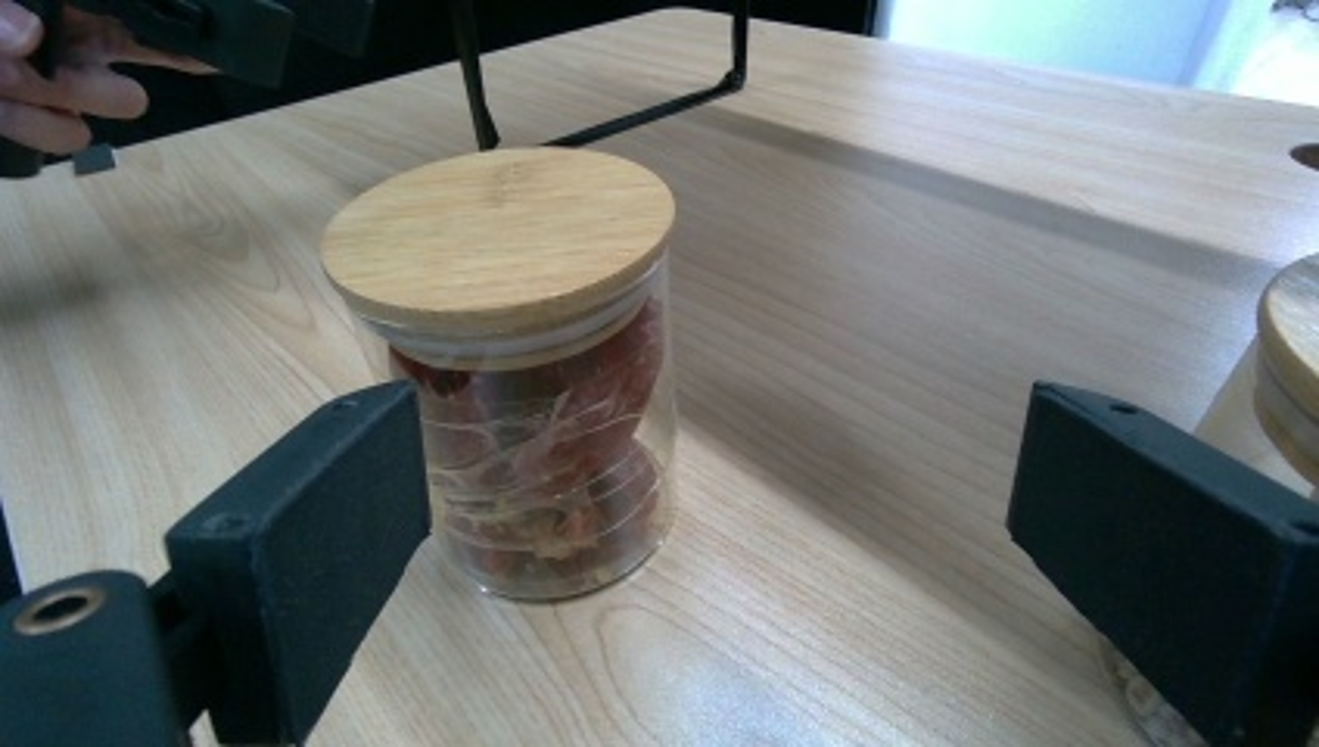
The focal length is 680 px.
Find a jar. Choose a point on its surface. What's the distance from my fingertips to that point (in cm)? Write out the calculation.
Where the fingertips would meet: at (711, 424), depth ≈ 11.2 cm
Jar: at (496, 259), depth ≈ 11.7 cm
Forward = object depth − fingertip depth = 11.7 − 11.2 = 0.5 cm
Right of the fingertips ≈ -3.7 cm
Down from the fingertips ≈ -2.8 cm
Distance = √(forward² + right² + down²) = √(0.5² + (-3.7)² + (-2.8)²) = 4.7 cm
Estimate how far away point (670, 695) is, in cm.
14.2
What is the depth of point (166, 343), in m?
0.253
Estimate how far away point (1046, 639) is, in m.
0.147
